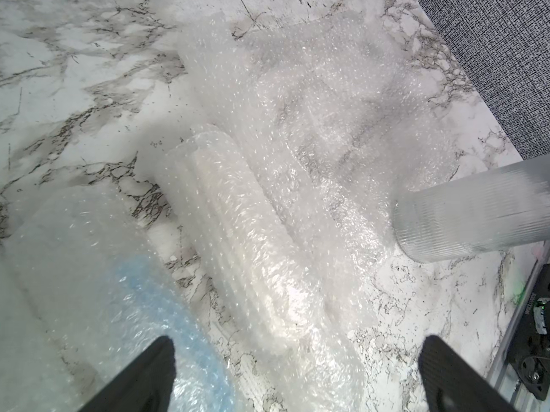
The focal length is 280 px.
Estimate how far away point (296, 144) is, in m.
0.33
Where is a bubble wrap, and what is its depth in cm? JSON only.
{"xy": [257, 265], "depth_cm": 20.5}
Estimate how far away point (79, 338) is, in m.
0.17
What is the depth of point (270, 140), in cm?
31.9
